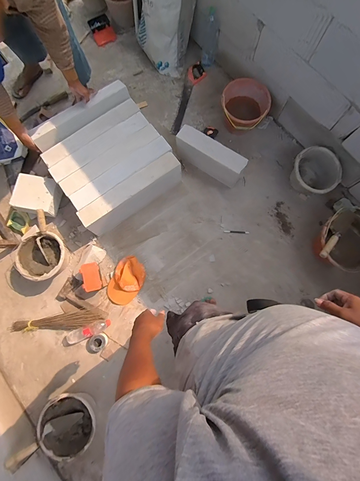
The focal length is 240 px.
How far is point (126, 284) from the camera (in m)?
1.30
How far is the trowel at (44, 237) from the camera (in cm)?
125.8
